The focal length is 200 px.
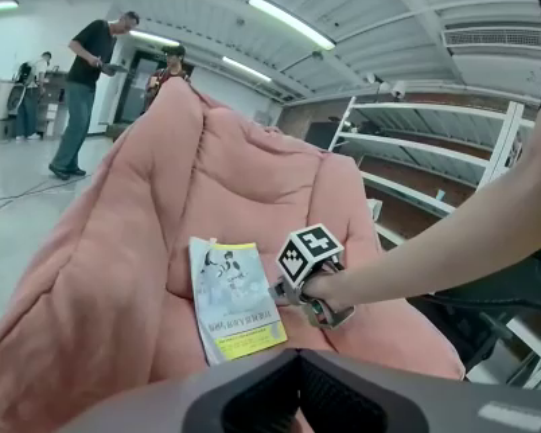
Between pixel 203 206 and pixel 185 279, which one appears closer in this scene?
pixel 185 279

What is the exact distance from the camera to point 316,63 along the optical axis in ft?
11.242

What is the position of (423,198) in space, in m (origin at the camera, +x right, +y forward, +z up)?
(1.172, 1.331, 0.179)

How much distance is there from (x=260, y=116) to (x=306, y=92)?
1340mm

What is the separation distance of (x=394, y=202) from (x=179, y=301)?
2.462 metres

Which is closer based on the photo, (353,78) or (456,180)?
(456,180)

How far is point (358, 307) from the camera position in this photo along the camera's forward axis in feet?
1.156

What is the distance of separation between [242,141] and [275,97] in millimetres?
5405

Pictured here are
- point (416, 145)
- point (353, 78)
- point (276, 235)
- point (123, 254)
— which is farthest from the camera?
point (353, 78)

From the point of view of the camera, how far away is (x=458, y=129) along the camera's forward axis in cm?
142.8

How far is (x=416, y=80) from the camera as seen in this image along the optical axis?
2141 millimetres

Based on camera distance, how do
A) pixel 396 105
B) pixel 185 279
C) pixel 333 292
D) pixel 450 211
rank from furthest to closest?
pixel 396 105 > pixel 450 211 > pixel 185 279 > pixel 333 292

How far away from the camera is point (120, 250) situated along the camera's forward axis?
0.725 feet

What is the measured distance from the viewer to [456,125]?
54.60 inches

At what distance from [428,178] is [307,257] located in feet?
7.676

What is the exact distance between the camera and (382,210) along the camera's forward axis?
90.23 inches

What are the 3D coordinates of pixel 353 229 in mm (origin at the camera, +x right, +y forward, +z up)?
(220, 512, -30)

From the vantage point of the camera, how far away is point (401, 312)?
310 millimetres

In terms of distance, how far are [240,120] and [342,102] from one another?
386.0 cm

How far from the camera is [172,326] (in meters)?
0.325

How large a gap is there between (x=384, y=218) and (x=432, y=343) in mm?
2308

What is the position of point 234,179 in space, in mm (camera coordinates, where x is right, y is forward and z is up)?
(-91, 523, 95)

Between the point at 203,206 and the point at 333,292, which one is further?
the point at 203,206
